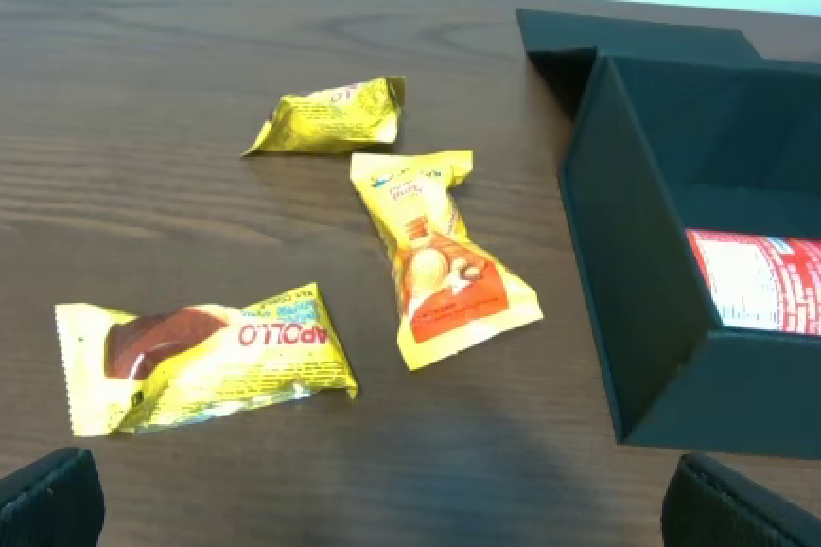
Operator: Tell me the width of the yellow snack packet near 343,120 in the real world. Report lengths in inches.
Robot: 1.5
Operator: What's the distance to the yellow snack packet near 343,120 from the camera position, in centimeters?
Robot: 35.9
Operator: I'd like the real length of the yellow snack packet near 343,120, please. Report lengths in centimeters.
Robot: 8.6
